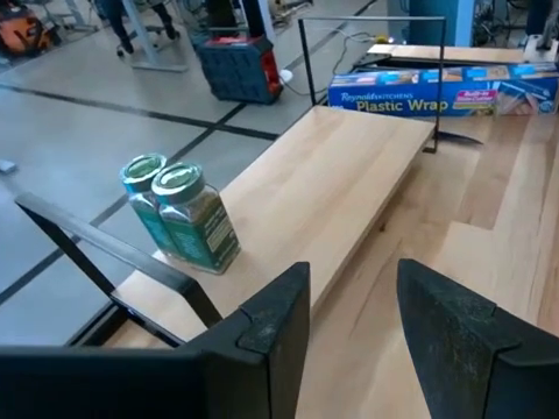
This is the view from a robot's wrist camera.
**Range to the long blue box located at x=447, y=96? I need it in cm.**
roughly 56.2 cm

**Estimate the distance from the camera to the spot at pixel x=538, y=42. I need it in cm.**
roughly 63.6 cm

**I want to know how far the long blue box located at x=447, y=96 is from the spot at pixel x=51, y=300. I need it in cm.**
roughly 175.3 cm

**which of the spot at pixel x=51, y=300 and the spot at pixel x=220, y=206 does the camera see from farther away**
the spot at pixel x=51, y=300

